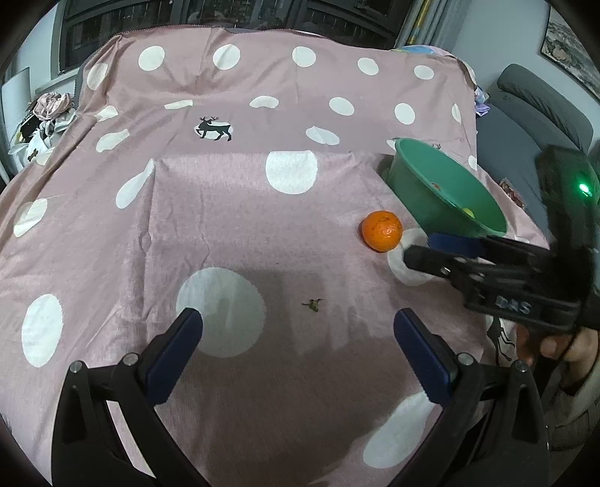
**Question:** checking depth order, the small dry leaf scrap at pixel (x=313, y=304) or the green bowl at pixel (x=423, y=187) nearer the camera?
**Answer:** The small dry leaf scrap.

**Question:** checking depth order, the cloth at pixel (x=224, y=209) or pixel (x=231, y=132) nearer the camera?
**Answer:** The cloth at pixel (x=224, y=209).

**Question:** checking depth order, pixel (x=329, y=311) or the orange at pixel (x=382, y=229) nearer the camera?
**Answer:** Pixel (x=329, y=311).

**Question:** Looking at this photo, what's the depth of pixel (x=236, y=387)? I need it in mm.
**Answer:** 125 millimeters.

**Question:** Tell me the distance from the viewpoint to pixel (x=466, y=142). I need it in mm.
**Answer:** 561 millimeters.

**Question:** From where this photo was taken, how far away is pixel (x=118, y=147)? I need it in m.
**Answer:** 0.248 meters.

